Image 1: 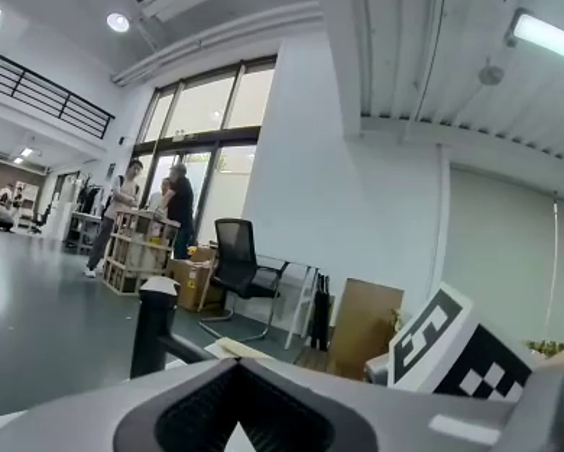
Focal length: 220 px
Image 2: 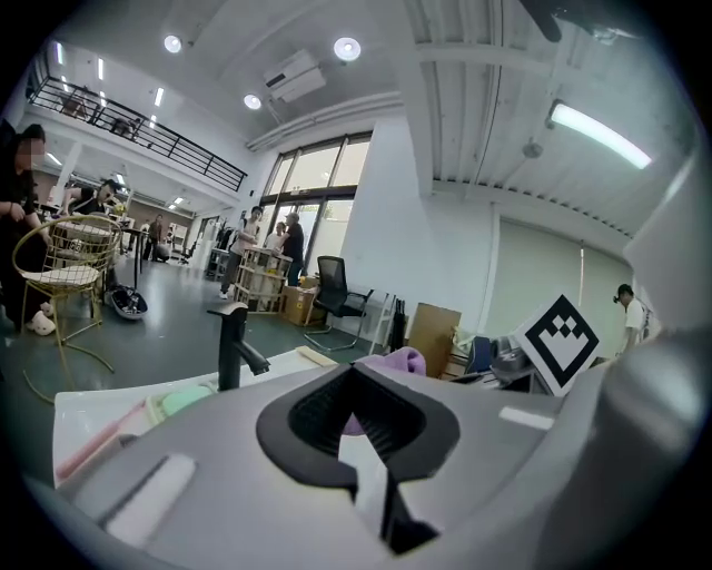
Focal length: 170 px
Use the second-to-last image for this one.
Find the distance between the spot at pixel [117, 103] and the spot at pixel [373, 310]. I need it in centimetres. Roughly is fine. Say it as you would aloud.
Seven hundred seven centimetres
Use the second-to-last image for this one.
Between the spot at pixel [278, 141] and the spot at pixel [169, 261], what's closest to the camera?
The spot at pixel [169, 261]
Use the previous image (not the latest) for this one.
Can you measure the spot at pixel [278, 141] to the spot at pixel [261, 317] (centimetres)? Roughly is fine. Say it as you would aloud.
Two hundred twenty-five centimetres
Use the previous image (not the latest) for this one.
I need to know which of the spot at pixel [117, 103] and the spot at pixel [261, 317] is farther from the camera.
The spot at pixel [117, 103]
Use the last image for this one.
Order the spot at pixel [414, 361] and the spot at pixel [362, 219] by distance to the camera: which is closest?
The spot at pixel [414, 361]
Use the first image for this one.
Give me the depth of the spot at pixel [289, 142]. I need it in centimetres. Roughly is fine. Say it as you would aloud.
Two hundred eighty-five centimetres
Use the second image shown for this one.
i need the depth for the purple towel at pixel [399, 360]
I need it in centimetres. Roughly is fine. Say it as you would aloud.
Seventeen centimetres
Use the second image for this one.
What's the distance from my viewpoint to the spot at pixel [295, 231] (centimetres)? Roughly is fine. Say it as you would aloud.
Two hundred thirty-nine centimetres
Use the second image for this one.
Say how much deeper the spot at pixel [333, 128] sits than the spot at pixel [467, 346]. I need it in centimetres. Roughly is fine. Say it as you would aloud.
One hundred ninety-seven centimetres
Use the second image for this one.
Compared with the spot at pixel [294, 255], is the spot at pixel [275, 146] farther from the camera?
Yes
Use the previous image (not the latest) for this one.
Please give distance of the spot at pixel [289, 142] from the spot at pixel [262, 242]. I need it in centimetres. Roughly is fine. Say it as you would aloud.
One hundred thirty-six centimetres
